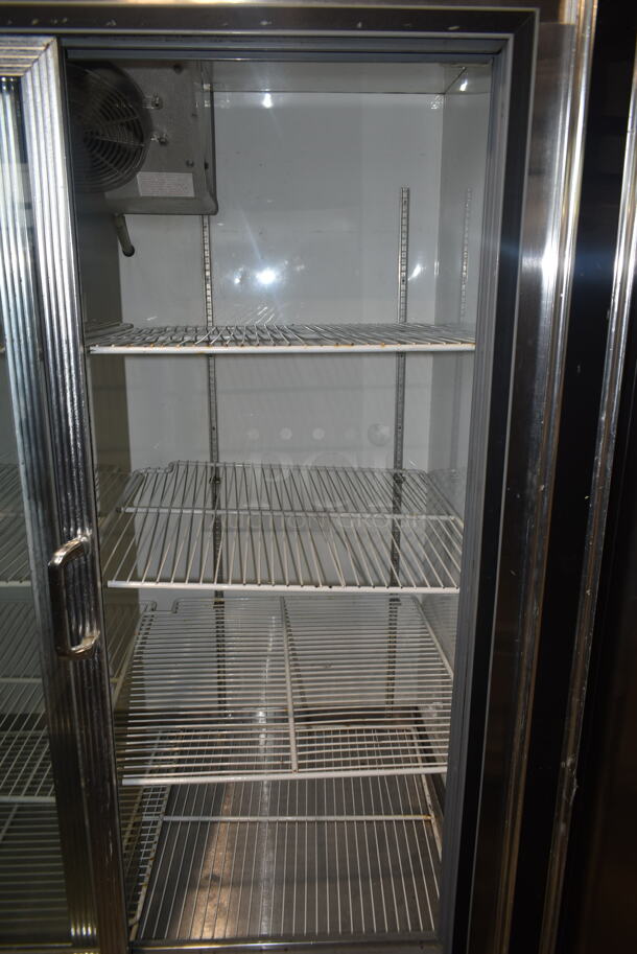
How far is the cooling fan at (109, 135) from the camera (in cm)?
111.9
